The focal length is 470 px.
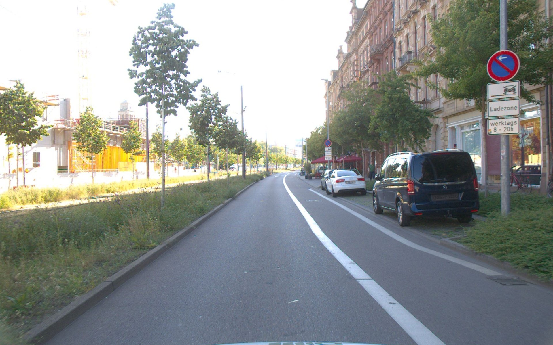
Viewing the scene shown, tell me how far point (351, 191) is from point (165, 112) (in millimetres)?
14695

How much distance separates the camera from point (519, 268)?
7.04 meters

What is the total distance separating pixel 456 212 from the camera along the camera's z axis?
1250cm

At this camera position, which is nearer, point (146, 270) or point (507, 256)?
point (146, 270)

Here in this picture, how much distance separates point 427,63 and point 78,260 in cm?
1131

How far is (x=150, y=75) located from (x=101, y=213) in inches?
192

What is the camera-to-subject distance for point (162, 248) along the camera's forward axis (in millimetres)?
8228

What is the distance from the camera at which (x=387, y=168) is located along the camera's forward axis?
14.2 m

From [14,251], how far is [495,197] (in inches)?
475

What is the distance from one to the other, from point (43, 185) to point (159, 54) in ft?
47.9

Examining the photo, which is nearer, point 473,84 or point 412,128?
point 473,84

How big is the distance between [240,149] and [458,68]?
101 feet

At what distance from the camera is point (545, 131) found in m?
19.1

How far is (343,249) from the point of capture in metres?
8.68

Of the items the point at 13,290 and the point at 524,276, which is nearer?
the point at 13,290

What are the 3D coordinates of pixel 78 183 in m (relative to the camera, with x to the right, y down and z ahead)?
(-14.43, 0.93, 33.07)

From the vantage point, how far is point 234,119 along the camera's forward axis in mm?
33999

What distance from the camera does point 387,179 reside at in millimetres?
14332

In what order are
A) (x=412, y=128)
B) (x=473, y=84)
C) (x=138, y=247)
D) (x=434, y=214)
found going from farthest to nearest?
1. (x=412, y=128)
2. (x=473, y=84)
3. (x=434, y=214)
4. (x=138, y=247)

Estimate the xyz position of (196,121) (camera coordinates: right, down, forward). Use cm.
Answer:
(-431, -234, 2370)

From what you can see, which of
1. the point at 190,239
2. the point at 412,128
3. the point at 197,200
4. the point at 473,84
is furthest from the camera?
the point at 412,128

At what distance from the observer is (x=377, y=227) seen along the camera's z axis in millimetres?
11794

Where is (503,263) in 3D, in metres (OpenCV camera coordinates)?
(3.55, 1.43, 7.42)
